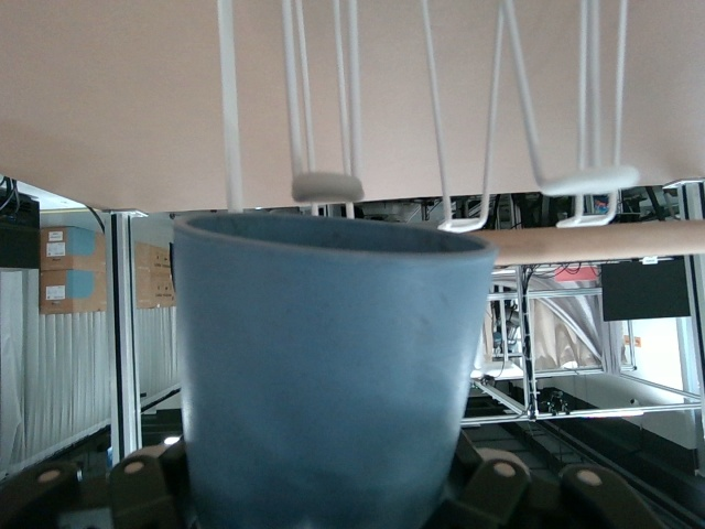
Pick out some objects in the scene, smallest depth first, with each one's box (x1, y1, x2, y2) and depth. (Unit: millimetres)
1. white wire rack: [218, 0, 639, 233]; 118 mm
2. black monitor: [0, 192, 40, 269]; 707 mm

